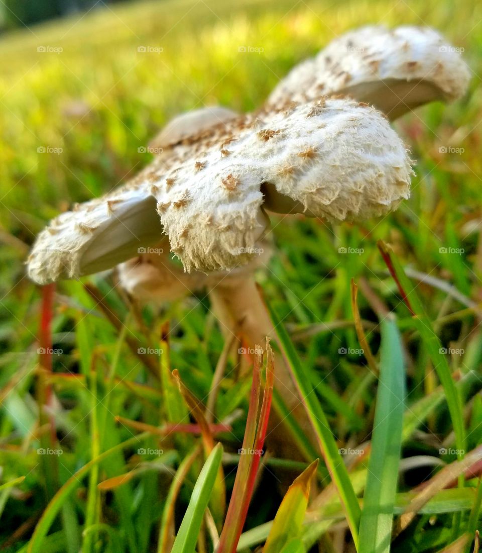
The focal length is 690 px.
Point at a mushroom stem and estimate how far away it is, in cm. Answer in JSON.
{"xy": [253, 334], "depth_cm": 19.8}
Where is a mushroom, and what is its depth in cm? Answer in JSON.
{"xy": [240, 193], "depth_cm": 13.6}
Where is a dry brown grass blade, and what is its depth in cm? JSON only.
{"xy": [361, 330], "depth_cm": 16.4}
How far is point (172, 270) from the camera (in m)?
0.198
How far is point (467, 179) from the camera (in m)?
0.257
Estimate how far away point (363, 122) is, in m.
0.139
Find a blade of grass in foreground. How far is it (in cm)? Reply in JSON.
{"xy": [320, 429], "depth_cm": 14.4}
